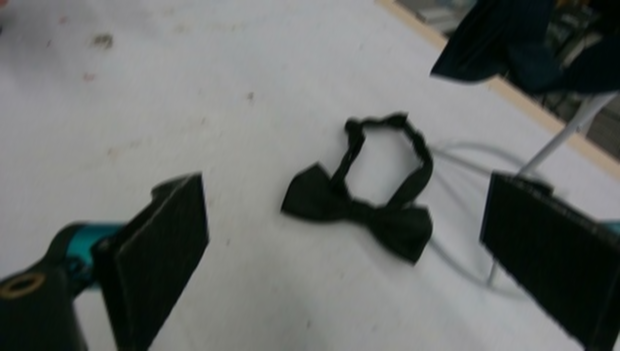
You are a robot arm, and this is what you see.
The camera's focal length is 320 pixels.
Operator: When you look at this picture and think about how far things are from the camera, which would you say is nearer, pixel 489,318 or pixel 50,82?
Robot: pixel 489,318
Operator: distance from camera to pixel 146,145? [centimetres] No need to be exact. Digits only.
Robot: 24
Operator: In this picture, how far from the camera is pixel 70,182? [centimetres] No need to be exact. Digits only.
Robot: 21
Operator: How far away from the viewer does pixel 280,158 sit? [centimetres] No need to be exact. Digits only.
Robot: 25
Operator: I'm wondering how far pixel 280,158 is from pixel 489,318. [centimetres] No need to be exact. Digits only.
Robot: 18
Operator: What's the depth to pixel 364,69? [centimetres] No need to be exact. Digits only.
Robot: 34
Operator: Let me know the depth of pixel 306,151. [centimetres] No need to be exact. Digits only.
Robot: 26
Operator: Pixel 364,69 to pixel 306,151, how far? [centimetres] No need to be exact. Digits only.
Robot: 14
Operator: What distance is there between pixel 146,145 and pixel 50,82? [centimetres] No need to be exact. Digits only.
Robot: 11
